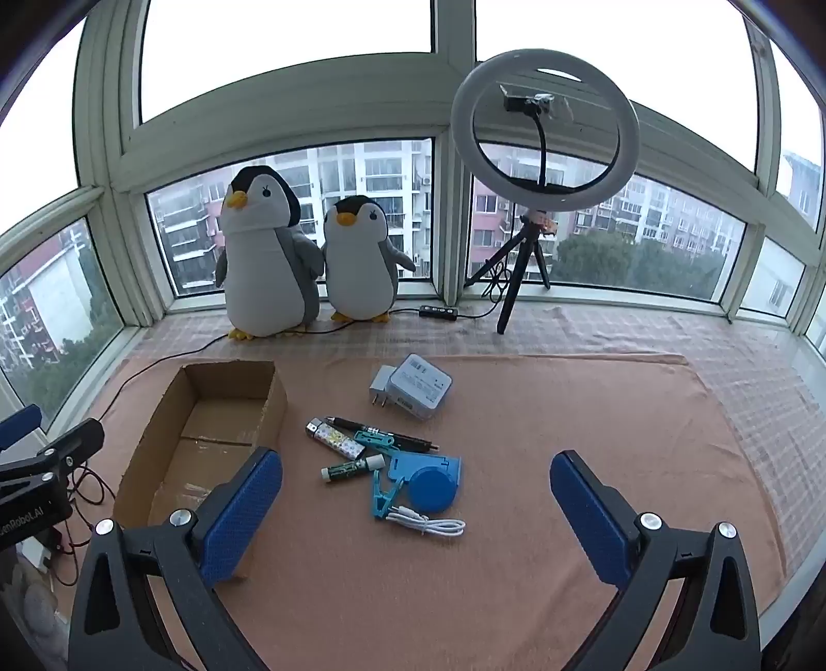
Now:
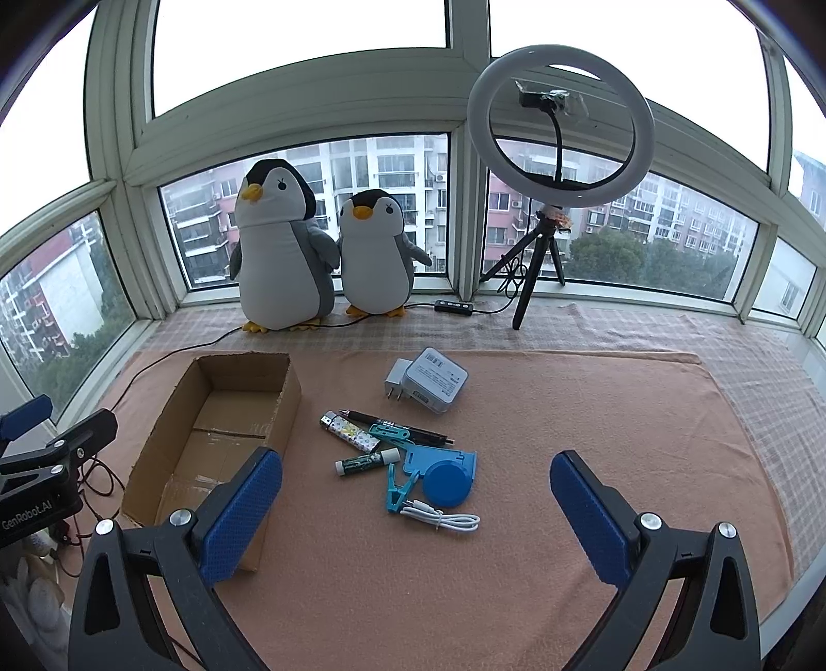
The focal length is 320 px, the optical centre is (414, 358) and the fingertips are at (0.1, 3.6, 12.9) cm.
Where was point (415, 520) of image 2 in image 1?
[401, 526]
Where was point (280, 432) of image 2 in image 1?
[267, 439]
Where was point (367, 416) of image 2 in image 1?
[353, 423]
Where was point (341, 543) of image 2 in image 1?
[328, 549]
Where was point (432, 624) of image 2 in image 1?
[421, 631]
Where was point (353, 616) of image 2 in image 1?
[342, 622]
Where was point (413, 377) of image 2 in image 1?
[397, 383]
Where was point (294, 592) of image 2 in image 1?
[284, 598]
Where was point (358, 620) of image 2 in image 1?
[347, 625]
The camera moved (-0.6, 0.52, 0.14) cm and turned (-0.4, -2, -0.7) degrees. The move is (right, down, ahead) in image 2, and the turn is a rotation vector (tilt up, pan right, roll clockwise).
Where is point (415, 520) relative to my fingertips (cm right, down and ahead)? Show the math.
In image 1: (401, 526)
Lens distortion: too large to triangulate
Depth ≈ 28.9 cm
Right of the camera ≈ 0.1 cm
Down from the camera ≈ 16.1 cm
Offset = (right, down, depth) − fingertips = (0.1, 16.1, 28.9) − (0.1, 3.6, 12.9) = (0.0, 12.5, 16.0) cm
Is that point where the fingertips would close? no
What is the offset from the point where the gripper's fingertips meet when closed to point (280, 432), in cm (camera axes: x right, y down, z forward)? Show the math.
In image 1: (267, 439)
Lens distortion: too large to triangulate
Depth ≈ 33.0 cm
Right of the camera ≈ -15.0 cm
Down from the camera ≈ 8.2 cm
Offset = (right, down, depth) − fingertips = (-15.0, 8.2, 33.0) − (0.1, 3.6, 12.9) = (-15.1, 4.6, 20.1) cm
Is that point where the fingertips would close? no
